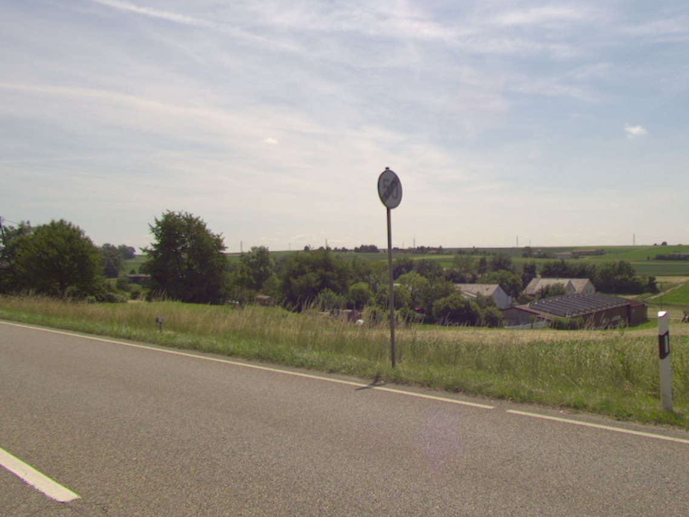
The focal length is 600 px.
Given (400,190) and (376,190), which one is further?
(400,190)

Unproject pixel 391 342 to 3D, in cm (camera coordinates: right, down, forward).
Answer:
(94, 158, 1178)

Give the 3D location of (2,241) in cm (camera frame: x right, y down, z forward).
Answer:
(-3919, -196, 7275)

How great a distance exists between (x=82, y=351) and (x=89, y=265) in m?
55.5

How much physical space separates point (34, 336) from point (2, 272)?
66692 mm

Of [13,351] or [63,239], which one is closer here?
[13,351]

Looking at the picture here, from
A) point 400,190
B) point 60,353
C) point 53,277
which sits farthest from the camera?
point 53,277

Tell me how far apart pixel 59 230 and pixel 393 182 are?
62.3 meters

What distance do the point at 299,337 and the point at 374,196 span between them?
208 inches

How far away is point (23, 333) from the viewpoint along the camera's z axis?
15322 millimetres

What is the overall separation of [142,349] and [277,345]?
2764 mm

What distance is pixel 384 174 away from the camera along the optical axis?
933 centimetres

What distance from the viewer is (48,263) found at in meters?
61.1

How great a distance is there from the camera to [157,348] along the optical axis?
12.1 meters

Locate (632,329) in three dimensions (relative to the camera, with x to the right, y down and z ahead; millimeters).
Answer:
(4501, 1072, 9131)

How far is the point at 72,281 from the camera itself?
204 feet

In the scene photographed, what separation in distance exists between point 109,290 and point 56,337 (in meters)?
68.9

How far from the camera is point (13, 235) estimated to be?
75308 millimetres

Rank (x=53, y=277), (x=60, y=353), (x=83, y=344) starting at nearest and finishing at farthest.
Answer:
(x=60, y=353)
(x=83, y=344)
(x=53, y=277)

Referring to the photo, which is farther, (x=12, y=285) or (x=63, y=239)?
(x=12, y=285)

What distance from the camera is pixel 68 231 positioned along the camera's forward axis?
64734 mm

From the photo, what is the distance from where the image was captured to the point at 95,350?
11.9 m

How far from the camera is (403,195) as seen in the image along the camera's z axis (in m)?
9.43
